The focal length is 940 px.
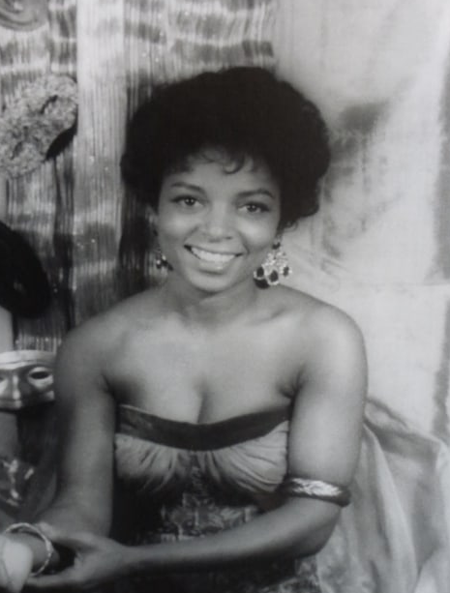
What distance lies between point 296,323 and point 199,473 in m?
0.23

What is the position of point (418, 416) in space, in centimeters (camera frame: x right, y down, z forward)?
(25, 16, 122)

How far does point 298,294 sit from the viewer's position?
1201mm

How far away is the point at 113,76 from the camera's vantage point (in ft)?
3.88

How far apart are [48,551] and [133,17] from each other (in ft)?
2.20

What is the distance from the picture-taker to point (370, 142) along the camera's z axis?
1.19m

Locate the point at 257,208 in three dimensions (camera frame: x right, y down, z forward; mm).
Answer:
(40, -108, 1164)

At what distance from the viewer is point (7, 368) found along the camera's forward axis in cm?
123

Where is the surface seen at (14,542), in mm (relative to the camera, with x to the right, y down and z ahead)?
(-258, 300, 1122)

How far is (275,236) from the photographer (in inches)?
46.5

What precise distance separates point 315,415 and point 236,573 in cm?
23

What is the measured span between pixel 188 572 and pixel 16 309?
0.41 metres

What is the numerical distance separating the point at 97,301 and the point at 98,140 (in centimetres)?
20

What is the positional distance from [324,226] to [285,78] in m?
0.19

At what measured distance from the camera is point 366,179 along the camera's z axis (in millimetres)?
1197

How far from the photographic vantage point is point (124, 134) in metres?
1.18

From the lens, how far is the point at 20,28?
1.19m

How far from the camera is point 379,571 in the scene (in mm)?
1206
